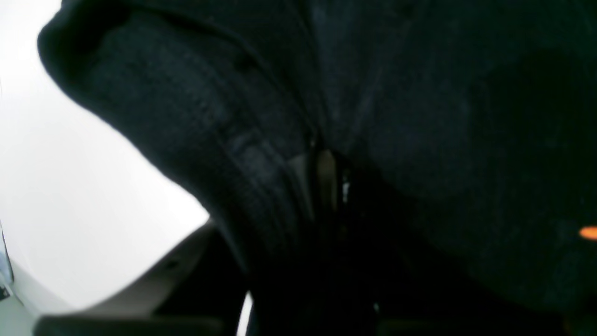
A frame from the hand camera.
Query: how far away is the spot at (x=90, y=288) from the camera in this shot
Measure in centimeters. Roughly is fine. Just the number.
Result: 35
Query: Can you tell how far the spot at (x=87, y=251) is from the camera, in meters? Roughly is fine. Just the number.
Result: 0.30
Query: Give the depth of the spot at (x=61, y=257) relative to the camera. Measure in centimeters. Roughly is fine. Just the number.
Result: 35
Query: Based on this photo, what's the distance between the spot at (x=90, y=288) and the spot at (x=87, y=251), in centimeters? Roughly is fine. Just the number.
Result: 9
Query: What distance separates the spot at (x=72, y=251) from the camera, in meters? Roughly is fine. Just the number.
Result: 0.32
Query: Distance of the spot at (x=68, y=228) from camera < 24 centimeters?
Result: no
